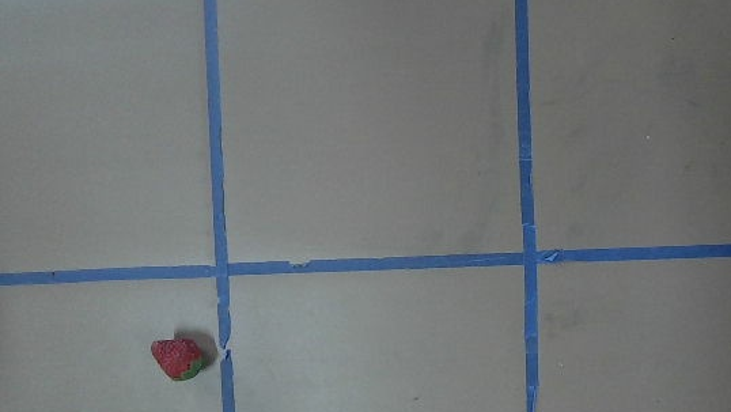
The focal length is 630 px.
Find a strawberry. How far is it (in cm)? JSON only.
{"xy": [180, 358], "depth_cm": 47.7}
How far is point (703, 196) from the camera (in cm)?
48.4
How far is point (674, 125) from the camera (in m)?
0.482
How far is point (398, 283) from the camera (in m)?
0.497
